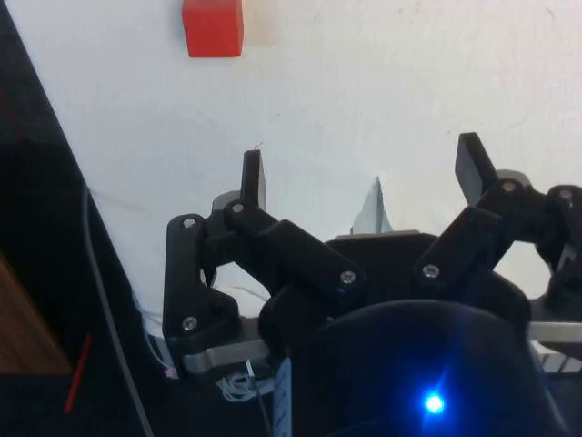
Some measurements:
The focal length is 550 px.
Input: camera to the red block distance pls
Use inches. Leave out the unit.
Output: 19.8
